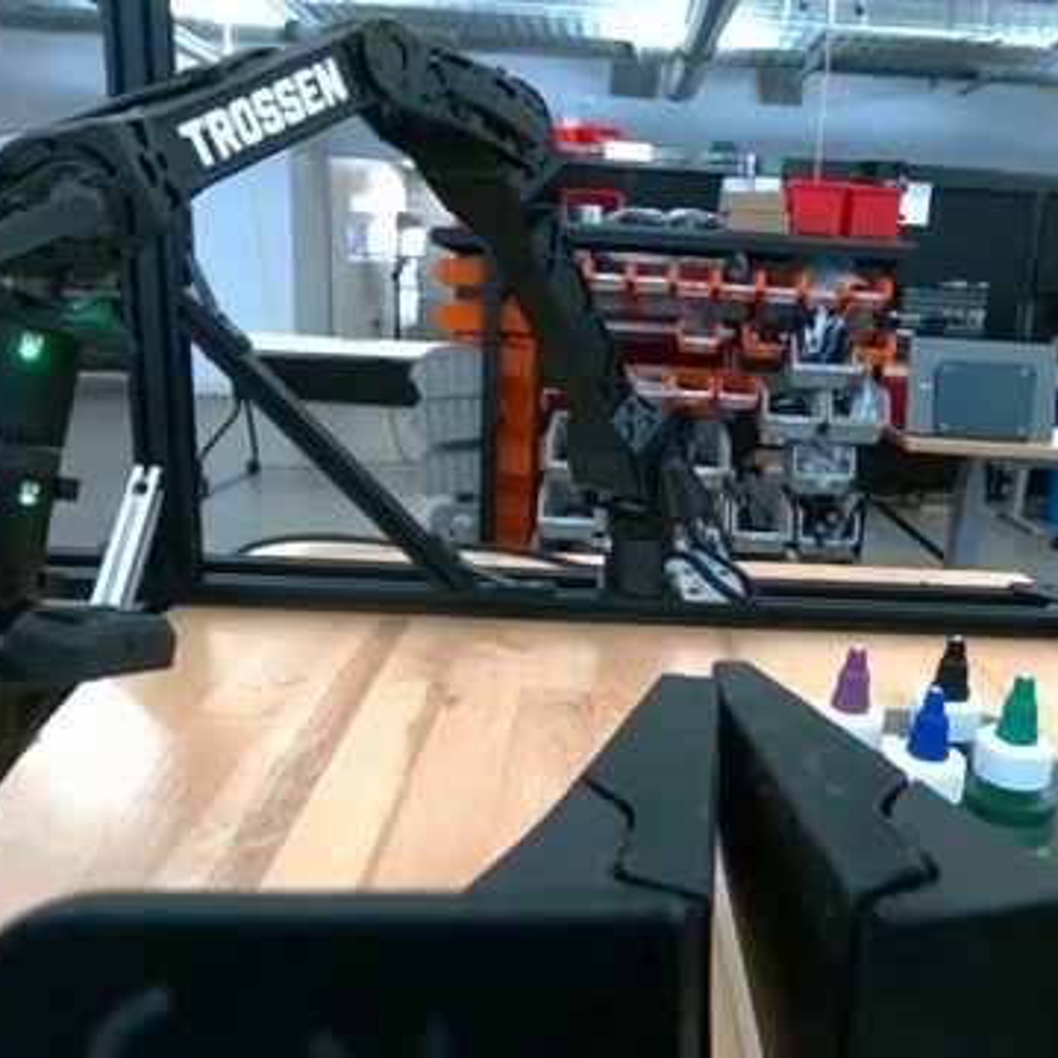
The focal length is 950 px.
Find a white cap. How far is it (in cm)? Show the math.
Position in the image: (1015, 765)
Opposite edges: (973, 750), (1053, 769)
Size in pixels = √((1053 − 973)² + (769 − 750)²) = 82 px
Physical size ≈ 2.8 cm
Distance = focal length × physical size / size in pixels = 950 × 2.8 / 82 = 32.4 cm
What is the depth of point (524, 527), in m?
2.691
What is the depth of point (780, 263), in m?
2.231
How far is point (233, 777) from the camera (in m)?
0.486
